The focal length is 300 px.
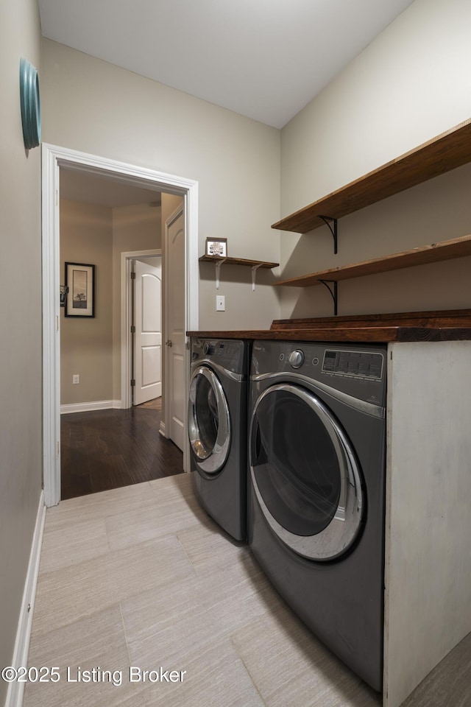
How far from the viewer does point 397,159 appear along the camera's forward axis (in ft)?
4.31

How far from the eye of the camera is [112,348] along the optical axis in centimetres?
421

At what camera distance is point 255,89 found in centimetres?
206

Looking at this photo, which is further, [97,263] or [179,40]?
[97,263]

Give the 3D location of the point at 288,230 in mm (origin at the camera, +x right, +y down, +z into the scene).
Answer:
(385, -889, 2186)

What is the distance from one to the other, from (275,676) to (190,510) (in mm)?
925

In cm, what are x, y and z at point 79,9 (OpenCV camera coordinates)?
(-80, -176, 155)

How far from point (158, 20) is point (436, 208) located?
68.9 inches

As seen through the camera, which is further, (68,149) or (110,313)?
(110,313)

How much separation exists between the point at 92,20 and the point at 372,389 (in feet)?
7.63

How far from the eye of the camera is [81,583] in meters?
1.20

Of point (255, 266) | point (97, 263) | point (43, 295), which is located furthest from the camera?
point (97, 263)

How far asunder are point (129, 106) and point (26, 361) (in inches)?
69.4

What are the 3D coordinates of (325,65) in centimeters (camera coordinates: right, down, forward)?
(56, -178, 187)

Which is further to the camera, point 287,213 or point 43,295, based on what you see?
point 287,213

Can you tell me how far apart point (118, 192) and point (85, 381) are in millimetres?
2407

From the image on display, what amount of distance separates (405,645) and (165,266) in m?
2.86

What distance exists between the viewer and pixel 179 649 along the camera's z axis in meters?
0.94

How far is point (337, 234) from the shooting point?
6.40ft

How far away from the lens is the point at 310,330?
34.8 inches

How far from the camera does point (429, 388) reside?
2.49ft

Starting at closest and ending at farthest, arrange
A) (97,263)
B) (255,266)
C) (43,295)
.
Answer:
1. (43,295)
2. (255,266)
3. (97,263)

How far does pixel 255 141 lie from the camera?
93.0 inches
